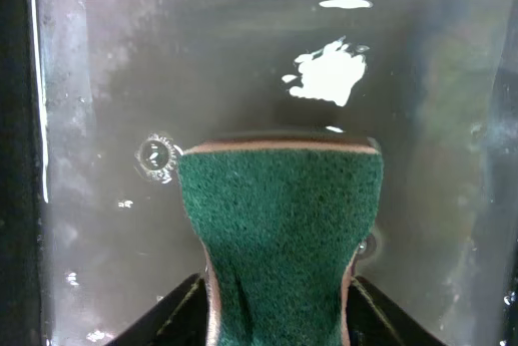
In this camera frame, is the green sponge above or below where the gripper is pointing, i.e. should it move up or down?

up

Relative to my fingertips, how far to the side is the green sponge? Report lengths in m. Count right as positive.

+0.002

